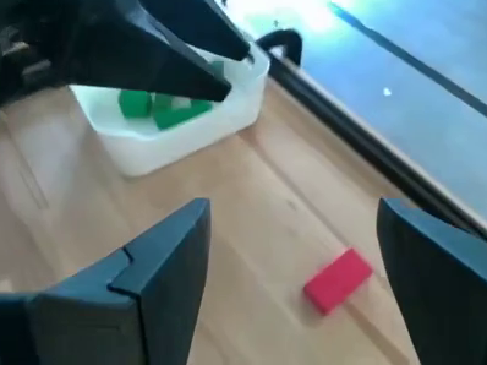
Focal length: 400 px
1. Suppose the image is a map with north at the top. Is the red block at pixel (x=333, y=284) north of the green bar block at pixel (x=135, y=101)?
No
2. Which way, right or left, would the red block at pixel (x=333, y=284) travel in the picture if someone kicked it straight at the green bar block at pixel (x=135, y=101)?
Left
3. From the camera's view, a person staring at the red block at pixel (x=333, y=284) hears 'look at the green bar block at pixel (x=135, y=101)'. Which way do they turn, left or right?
Left
